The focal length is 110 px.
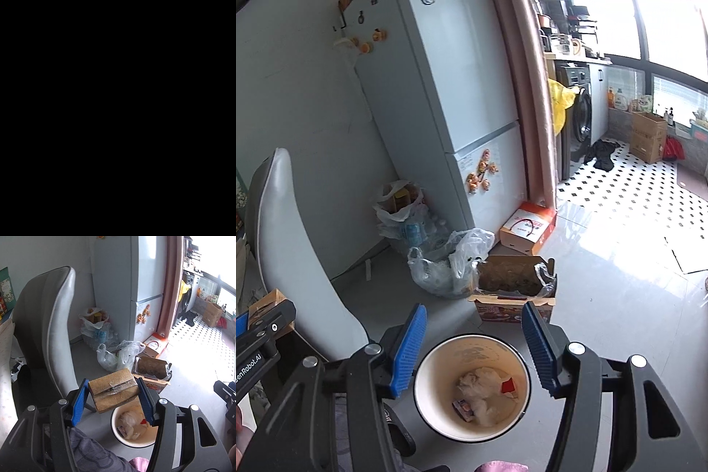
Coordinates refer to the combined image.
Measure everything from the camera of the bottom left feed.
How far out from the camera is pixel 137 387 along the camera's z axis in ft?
0.34

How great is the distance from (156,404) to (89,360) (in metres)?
1.07

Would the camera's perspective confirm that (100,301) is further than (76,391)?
Yes

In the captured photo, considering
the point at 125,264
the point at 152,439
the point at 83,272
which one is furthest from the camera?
the point at 83,272

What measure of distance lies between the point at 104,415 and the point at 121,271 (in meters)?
1.06

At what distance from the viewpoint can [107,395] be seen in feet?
0.32

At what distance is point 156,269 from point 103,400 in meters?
0.93

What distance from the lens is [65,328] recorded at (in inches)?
8.86

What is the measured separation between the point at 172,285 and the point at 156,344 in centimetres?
62.2

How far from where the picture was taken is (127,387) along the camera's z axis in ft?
0.34

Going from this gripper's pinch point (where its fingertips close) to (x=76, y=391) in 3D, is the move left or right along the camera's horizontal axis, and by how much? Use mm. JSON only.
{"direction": "left", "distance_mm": 30}

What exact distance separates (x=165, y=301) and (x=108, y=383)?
113.3cm

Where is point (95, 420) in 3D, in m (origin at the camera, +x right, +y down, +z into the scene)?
(-0.165, 0.505, 0.722)

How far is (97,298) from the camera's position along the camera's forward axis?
40.08 inches

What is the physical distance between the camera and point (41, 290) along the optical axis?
285 millimetres

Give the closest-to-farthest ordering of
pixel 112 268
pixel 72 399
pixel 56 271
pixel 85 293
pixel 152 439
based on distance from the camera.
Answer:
pixel 72 399
pixel 56 271
pixel 152 439
pixel 112 268
pixel 85 293

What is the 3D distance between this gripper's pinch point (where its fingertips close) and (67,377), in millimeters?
189

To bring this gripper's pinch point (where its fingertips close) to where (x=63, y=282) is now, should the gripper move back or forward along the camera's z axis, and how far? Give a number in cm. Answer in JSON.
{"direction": "forward", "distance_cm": 5.0}

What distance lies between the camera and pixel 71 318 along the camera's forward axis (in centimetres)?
105.2

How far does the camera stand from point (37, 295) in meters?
0.30

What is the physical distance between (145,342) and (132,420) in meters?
0.79

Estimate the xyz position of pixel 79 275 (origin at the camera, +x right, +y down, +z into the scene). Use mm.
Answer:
(-341, -722, 796)

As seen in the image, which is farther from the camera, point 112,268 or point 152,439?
point 112,268

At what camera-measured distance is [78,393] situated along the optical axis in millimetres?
89

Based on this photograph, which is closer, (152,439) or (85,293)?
(152,439)

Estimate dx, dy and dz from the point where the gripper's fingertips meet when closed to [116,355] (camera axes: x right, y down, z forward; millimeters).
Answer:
(-5, -20, 831)

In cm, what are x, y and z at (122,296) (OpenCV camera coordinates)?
(4.3, -43.8, 78.0)
